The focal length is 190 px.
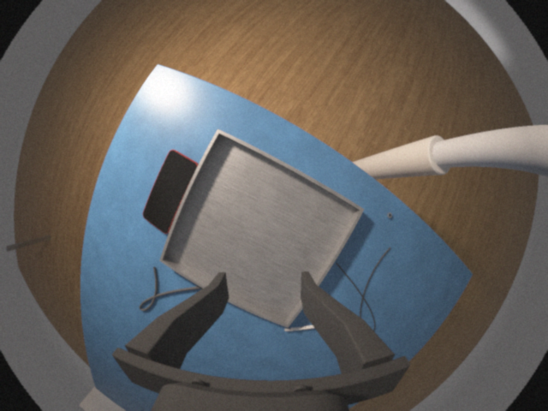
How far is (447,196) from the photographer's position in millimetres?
1137

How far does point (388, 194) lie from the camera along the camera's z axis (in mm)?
334

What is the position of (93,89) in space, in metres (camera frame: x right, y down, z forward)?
(-1.820, -1.172, 1.064)

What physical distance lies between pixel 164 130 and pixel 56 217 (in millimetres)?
2446

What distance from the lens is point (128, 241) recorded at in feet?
1.13

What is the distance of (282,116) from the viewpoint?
1105mm

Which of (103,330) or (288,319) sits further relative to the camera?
(103,330)

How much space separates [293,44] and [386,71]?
0.75 m

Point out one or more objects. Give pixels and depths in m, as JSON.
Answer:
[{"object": "pen", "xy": [299, 328], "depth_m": 0.353}, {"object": "phone", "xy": [169, 190], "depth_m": 0.327}, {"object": "tray", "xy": [257, 228], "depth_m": 0.337}]

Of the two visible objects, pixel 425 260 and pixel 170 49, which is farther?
pixel 170 49

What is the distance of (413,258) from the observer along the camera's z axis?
0.34m

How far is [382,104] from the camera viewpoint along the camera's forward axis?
3.566 ft

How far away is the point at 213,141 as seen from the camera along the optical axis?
0.997 feet

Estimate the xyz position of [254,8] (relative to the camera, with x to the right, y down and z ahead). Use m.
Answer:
(-0.164, -1.677, 1.011)

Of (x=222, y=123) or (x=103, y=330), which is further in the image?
(x=103, y=330)

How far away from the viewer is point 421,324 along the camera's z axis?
36.4cm

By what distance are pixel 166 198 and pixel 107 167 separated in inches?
8.14

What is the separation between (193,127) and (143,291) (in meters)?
0.39
